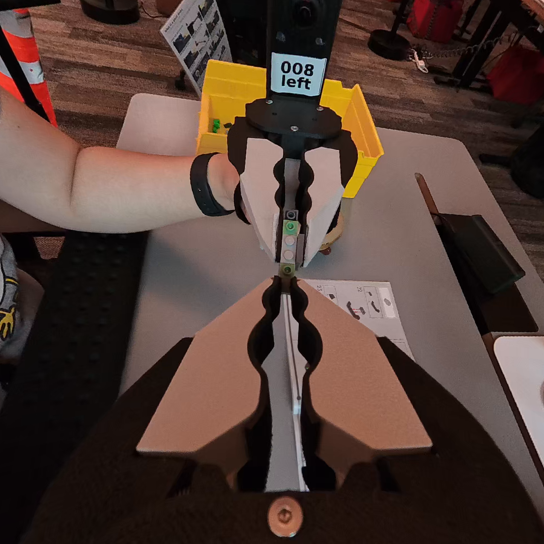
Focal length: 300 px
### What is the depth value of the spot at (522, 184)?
It's roughly 198.1 cm from the lens.

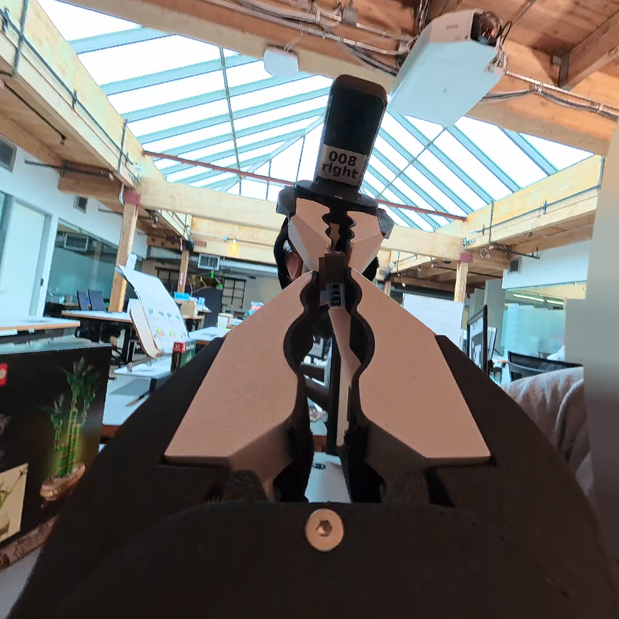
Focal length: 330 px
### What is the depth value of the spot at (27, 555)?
It's roughly 46.0 cm from the lens.

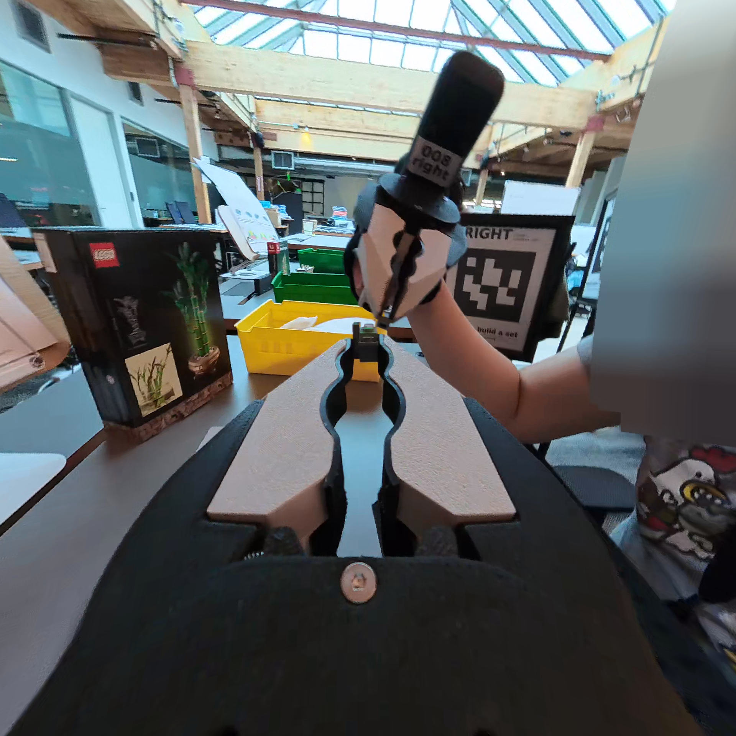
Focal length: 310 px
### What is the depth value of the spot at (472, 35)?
It's roughly 467.8 cm from the lens.

